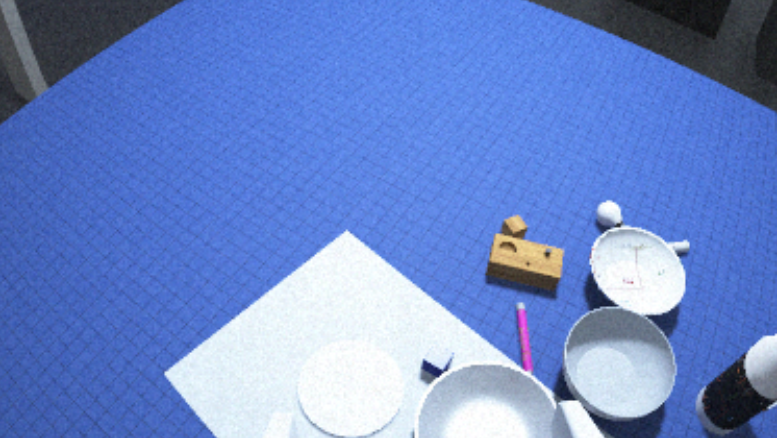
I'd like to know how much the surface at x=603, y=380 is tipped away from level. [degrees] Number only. 0
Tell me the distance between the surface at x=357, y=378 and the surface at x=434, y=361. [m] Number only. 0.078
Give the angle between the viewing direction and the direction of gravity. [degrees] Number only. 39
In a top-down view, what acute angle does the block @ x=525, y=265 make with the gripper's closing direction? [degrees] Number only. 17
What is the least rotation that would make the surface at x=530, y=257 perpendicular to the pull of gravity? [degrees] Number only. 1
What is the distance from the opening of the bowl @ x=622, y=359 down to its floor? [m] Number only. 0.042
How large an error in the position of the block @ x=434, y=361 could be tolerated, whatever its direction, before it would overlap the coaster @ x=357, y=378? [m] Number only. 0.022
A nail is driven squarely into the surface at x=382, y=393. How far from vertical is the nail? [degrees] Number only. 0
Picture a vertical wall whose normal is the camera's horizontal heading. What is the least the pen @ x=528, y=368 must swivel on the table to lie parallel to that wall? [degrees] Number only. 89
